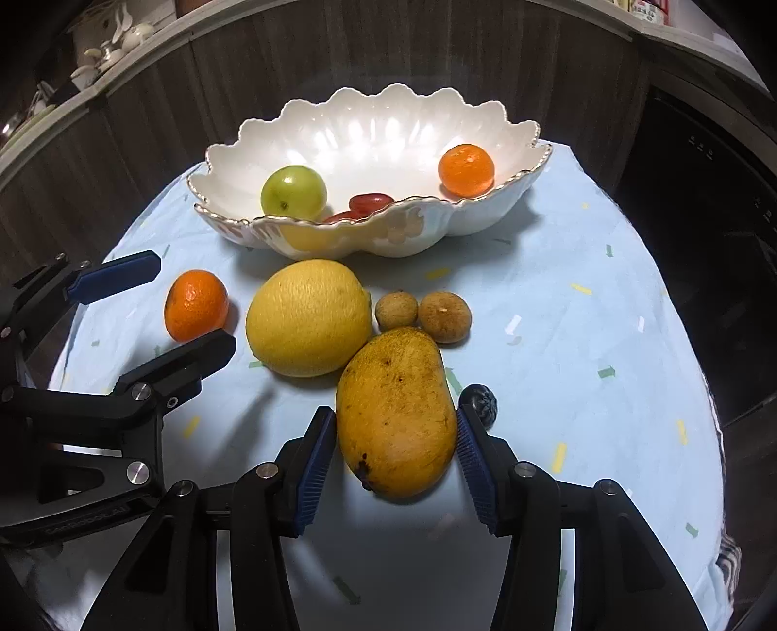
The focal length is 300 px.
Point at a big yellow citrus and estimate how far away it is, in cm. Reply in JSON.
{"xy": [308, 318], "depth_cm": 11.2}
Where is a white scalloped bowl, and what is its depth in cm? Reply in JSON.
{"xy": [485, 213], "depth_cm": 14.7}
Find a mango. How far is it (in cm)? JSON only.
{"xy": [396, 413], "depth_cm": 9.9}
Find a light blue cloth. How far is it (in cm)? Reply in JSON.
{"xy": [582, 388], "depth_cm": 13.3}
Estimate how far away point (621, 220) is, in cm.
19.8
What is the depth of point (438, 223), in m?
0.134
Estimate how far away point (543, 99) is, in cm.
41.7
